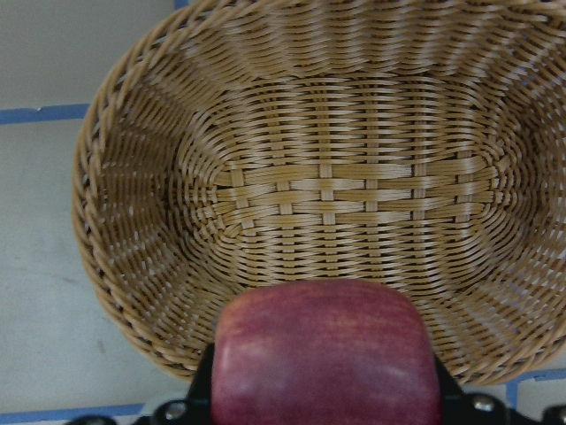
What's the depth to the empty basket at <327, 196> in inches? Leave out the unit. 11.4
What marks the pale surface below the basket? Blue lines, like tape
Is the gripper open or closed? Closed around a reddish object
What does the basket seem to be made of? It seems to be made of wicker or a similar woven material.
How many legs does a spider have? Eight legs
